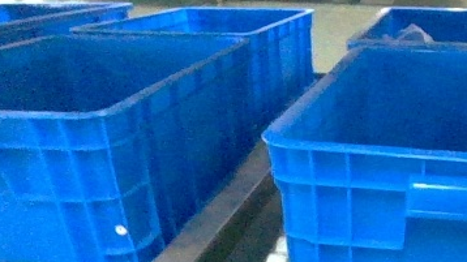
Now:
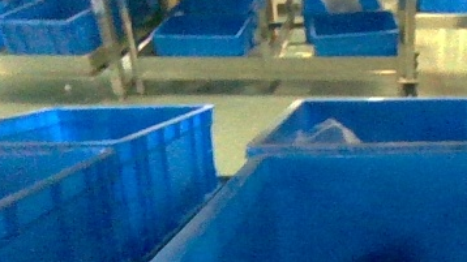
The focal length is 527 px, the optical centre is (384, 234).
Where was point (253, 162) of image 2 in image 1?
[354, 51]
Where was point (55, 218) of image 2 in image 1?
[217, 83]
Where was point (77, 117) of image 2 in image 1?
[202, 17]
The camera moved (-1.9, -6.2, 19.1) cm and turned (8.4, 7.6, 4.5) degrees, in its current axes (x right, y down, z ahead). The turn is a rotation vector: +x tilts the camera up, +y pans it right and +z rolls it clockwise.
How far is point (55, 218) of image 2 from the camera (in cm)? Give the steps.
In image 1: (217, 83)
Lens distortion: small
With the camera's turn undone = (217, 83) rotated by (-8.4, -7.6, -4.5) degrees = (134, 175)
Disparity in x = 134 - 55 = 79 px
Pixels from centre = 134 - 384 = -250 px
Depth = (focal length * move right - pixels from centre * move ahead) / disparity = (527 * (-1.9) - (-250) * 19.1) / 79 = (-1001.3 - (-4775)) / 79 = 3773.7 / 79 = 47.8 cm
